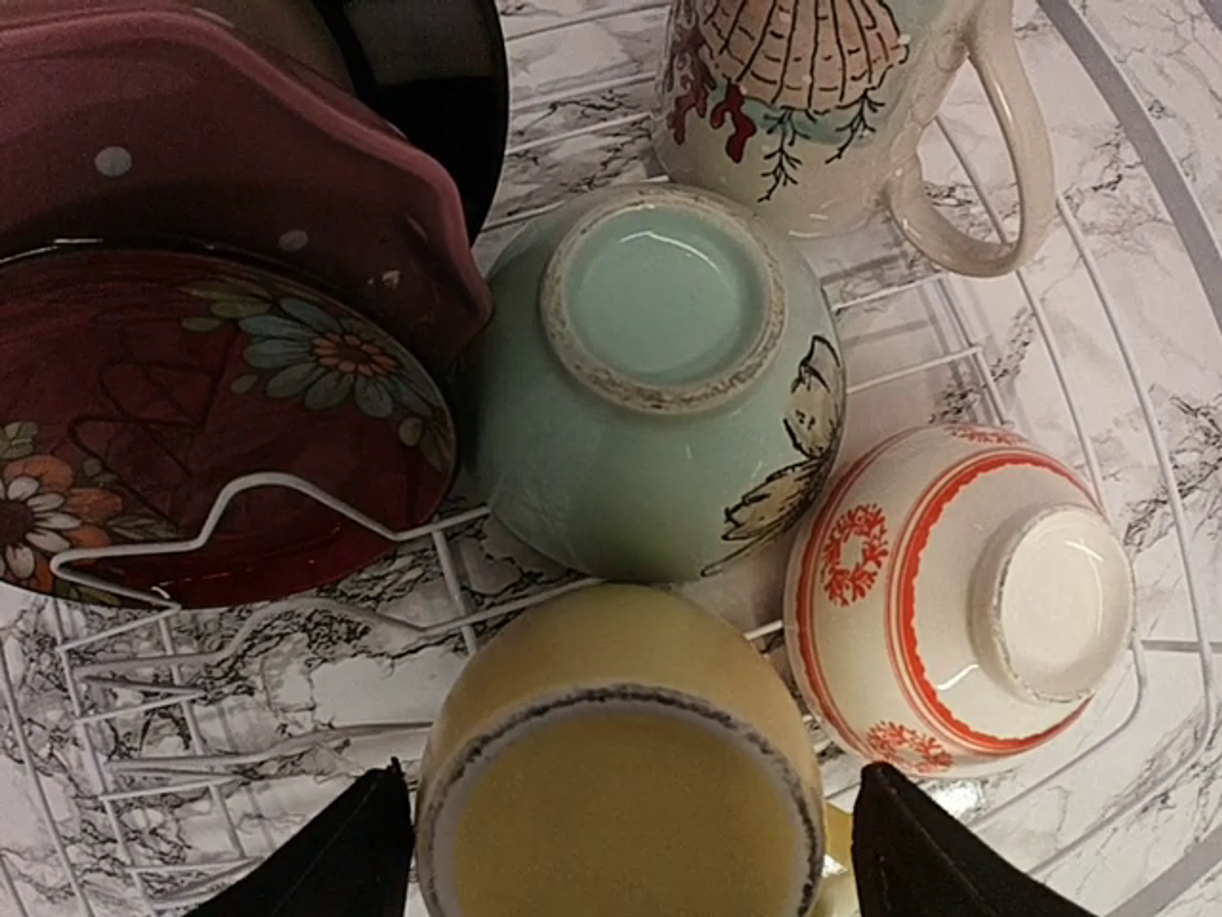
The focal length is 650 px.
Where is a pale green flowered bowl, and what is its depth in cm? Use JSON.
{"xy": [655, 383], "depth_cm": 13.2}
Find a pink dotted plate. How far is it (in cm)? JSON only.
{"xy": [149, 125], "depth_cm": 6.8}
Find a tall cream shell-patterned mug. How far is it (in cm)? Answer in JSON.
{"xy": [795, 104], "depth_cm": 14.1}
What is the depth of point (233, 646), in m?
0.202
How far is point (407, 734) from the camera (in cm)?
20.0
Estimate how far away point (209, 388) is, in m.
0.119
